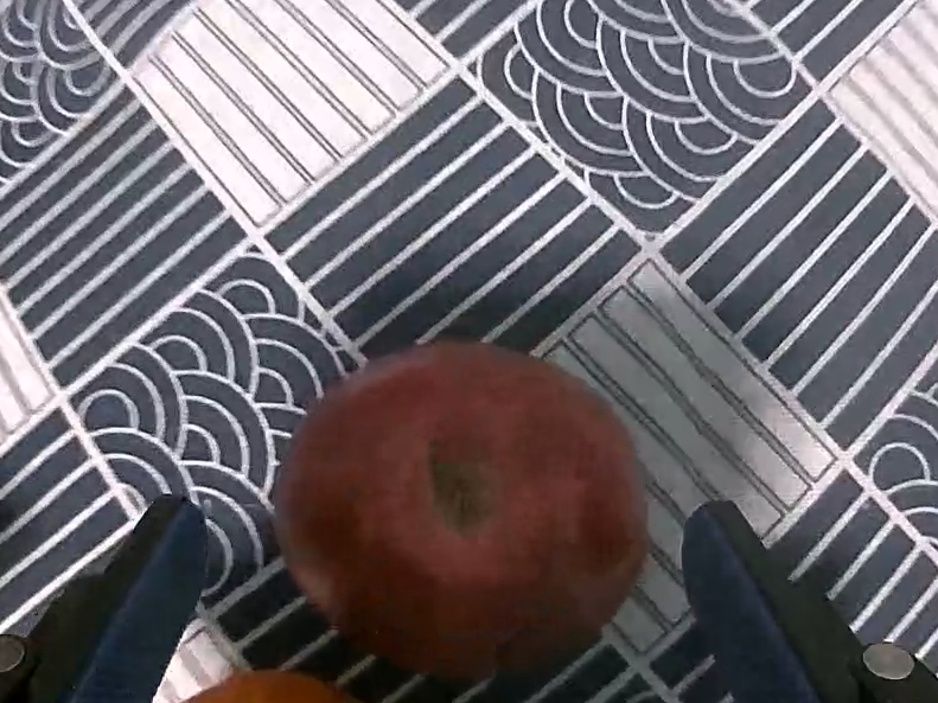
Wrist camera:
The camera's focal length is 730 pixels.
Question: Relative to the camera, what is the 3D location of the large red apple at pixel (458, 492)? Give three values in centimetres along the axes x right, y down, z forward.
Answer: (0.2, 2.8, 11.7)

